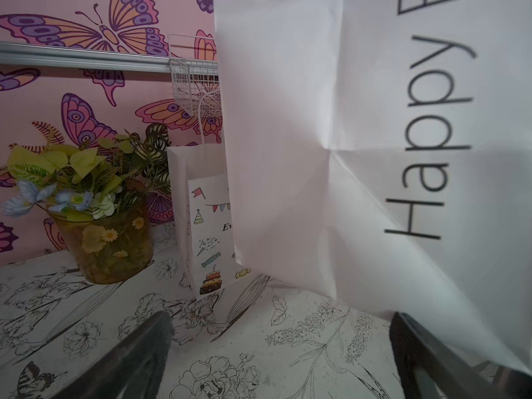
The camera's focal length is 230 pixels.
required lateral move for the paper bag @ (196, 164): left
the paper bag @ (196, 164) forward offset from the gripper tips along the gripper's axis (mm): 380
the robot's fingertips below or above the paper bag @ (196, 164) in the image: below
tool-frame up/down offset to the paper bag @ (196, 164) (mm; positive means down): 65
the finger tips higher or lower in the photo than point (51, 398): higher
